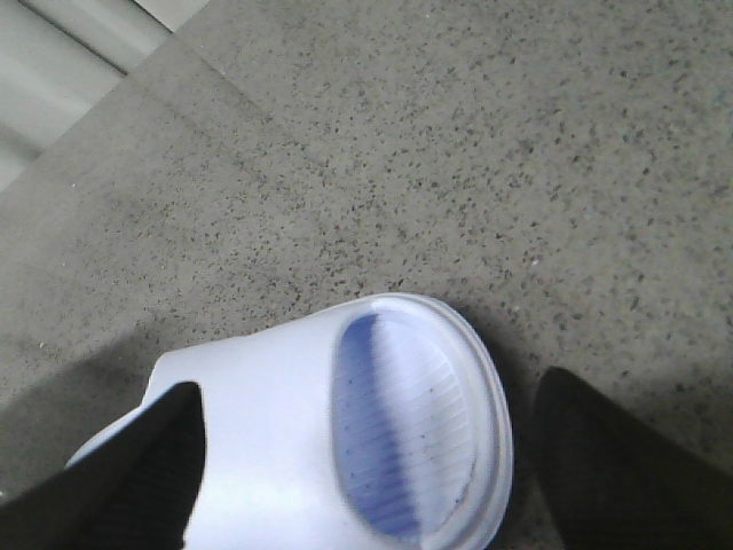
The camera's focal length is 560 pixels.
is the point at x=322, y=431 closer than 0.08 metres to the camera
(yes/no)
no

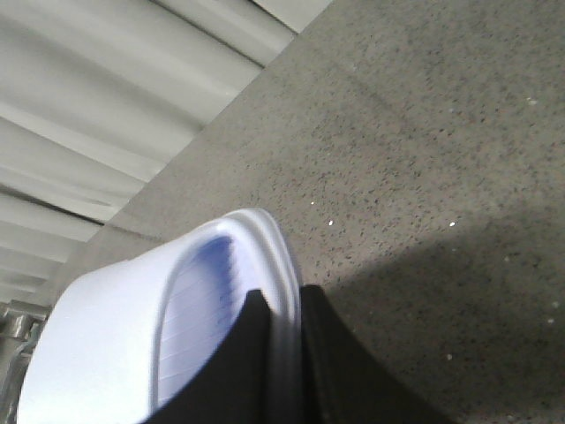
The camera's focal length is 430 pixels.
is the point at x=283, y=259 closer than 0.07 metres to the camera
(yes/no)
no

